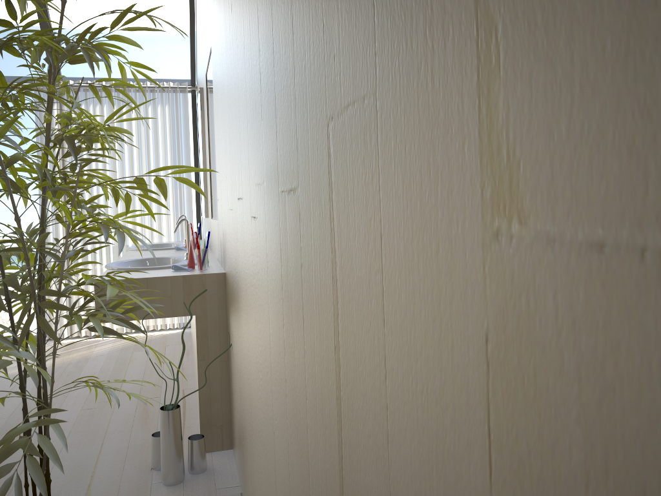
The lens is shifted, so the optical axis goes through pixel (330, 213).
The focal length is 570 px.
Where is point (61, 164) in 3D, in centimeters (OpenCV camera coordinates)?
(-218, -40, 462)

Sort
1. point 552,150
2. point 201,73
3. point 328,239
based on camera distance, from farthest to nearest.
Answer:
point 201,73 → point 328,239 → point 552,150

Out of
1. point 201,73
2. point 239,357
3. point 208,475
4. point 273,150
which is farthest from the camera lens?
point 201,73

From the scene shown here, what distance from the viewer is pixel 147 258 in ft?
10.4

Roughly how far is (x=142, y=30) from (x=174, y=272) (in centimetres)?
140

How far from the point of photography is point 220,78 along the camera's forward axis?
2.31 metres

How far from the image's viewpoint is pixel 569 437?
0.90 ft

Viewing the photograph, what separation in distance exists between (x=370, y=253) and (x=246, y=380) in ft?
4.37

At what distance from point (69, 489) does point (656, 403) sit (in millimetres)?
2465

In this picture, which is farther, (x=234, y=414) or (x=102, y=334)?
(x=234, y=414)

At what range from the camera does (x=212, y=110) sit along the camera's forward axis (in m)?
3.02

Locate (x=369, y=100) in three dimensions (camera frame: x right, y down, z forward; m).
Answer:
(0.04, -0.11, 0.54)

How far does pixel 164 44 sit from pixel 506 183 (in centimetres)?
1556

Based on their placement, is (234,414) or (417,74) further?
(234,414)

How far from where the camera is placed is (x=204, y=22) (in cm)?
333

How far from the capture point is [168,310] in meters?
2.41

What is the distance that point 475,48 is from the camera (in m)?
0.35

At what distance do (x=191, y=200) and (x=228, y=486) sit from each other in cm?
301

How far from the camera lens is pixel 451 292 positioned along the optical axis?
1.28 ft

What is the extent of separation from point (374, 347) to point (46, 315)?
4704mm

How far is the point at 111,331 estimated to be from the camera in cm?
128

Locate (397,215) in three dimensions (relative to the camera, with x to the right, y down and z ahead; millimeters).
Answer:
(57, 1, 480)

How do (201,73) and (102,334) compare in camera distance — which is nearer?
(102,334)
